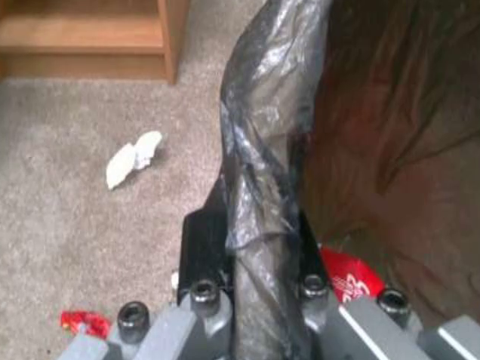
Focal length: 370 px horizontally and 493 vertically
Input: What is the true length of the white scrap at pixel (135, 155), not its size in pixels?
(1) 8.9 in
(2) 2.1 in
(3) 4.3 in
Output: 3
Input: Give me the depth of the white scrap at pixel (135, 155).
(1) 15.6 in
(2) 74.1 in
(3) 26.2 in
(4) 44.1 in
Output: 3
